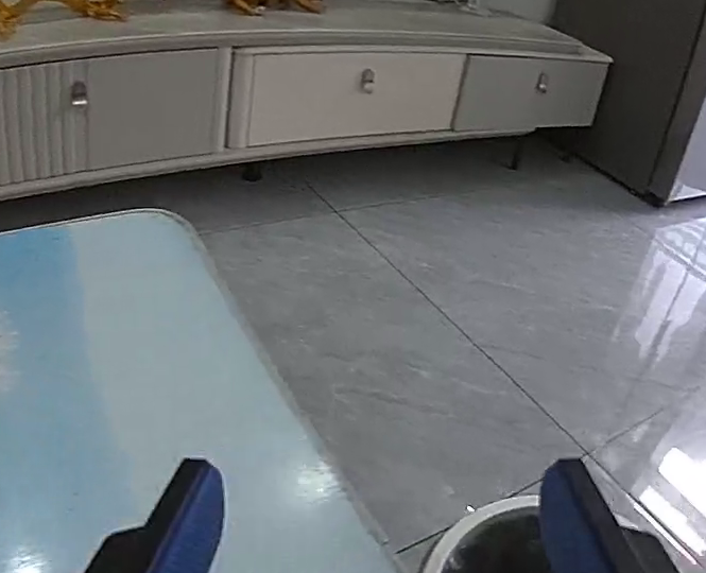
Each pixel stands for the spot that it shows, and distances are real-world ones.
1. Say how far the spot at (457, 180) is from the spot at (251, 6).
The distance is about 73.3 cm.
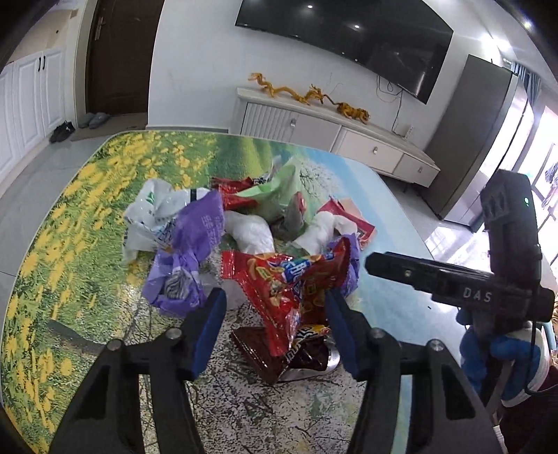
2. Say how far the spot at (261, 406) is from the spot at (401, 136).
The distance is about 209.8 cm.
